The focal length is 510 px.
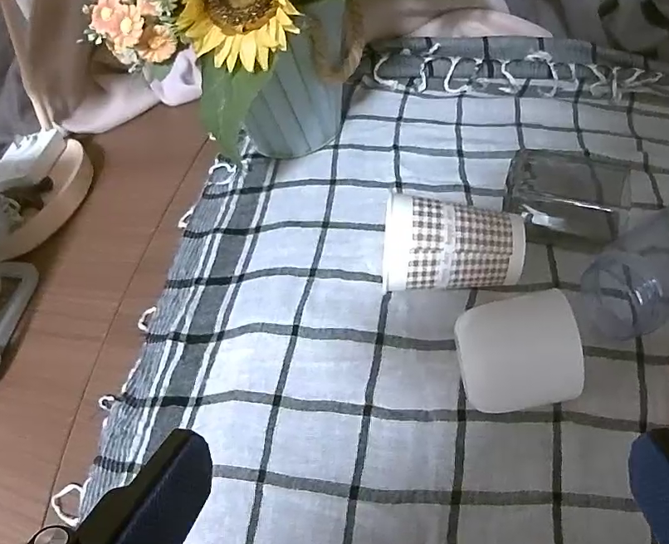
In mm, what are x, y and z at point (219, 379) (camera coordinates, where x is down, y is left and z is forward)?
(76, 84, 353)

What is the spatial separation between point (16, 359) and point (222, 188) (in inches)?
10.38

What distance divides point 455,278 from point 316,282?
0.361ft

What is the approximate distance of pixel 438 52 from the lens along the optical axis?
527 millimetres

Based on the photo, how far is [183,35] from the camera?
317mm

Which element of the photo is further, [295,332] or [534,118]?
[534,118]

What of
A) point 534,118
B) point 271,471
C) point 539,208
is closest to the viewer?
point 271,471

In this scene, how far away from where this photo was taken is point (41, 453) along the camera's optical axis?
1.129 ft

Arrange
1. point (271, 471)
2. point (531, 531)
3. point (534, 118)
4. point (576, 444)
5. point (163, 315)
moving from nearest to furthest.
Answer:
1. point (531, 531)
2. point (576, 444)
3. point (271, 471)
4. point (163, 315)
5. point (534, 118)

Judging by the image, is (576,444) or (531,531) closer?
(531,531)

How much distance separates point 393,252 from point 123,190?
35.9 centimetres

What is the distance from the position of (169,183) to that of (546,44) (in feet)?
1.452

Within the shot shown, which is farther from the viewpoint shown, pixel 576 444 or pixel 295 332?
pixel 295 332

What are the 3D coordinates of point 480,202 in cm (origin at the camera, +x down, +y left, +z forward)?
(-6.0, -12.3, 42.0)

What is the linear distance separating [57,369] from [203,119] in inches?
9.72

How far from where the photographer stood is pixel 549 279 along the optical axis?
35.6 centimetres

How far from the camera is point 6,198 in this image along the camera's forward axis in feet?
1.535

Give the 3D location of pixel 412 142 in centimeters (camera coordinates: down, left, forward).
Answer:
(-12.8, -7.5, 48.6)

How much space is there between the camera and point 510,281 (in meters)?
0.338

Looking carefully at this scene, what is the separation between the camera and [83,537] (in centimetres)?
7.1

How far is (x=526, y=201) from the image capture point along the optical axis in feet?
1.155

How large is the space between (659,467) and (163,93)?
69.2 cm

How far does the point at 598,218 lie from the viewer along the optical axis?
344 millimetres
